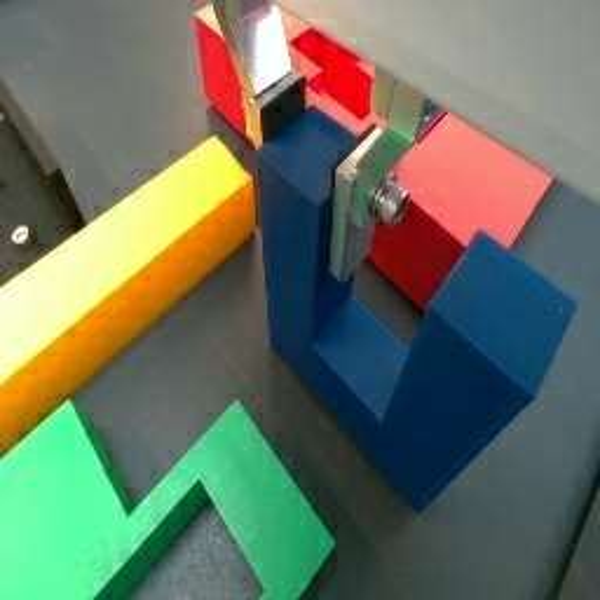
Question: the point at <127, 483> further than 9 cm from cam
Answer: yep

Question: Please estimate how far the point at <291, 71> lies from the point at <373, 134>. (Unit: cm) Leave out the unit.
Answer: 4.2

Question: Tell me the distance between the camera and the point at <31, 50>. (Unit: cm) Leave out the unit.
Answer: 31.4

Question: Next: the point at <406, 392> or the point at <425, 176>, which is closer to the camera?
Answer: point at <406, 392>

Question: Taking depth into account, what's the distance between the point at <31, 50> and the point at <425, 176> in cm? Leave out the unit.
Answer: 33.9

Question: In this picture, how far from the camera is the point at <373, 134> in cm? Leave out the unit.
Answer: 12.4

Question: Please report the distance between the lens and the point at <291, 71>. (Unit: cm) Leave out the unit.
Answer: 14.3

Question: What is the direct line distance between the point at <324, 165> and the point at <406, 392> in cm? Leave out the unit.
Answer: 7.1

